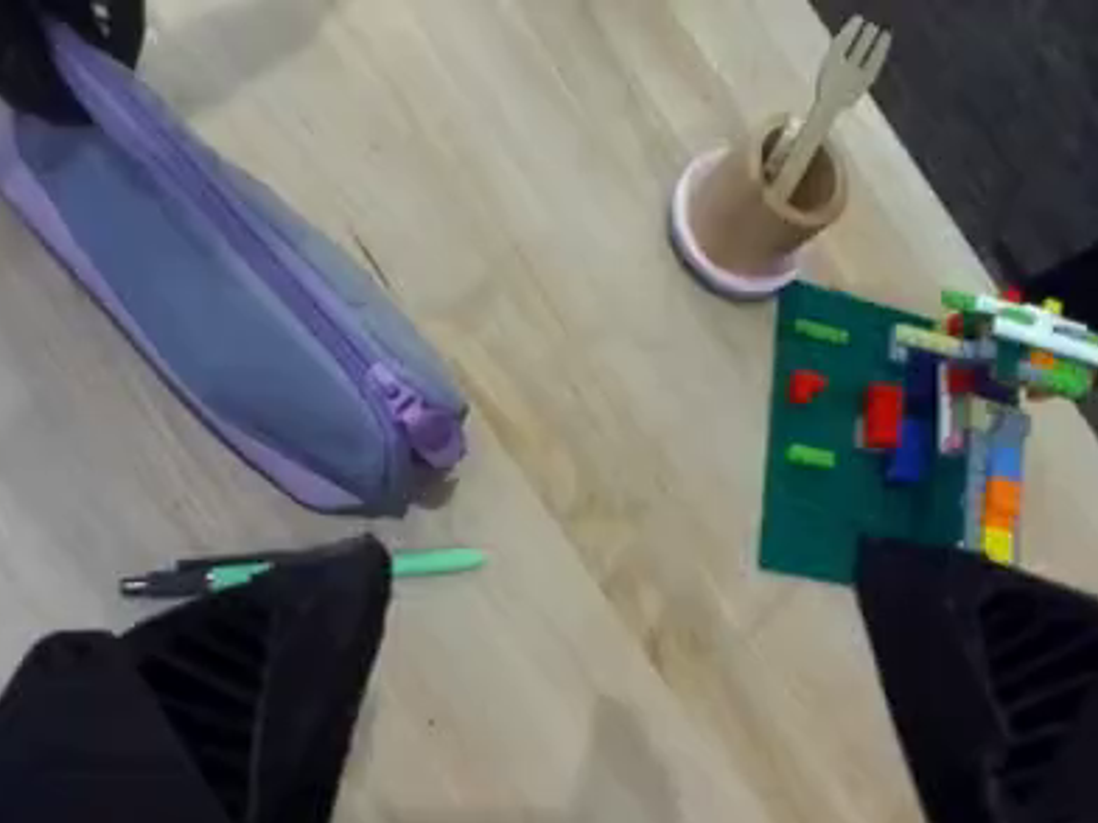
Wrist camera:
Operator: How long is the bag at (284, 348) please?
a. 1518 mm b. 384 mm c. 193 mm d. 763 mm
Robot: c. 193 mm
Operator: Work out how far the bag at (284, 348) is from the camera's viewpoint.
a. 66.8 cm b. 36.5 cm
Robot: b. 36.5 cm
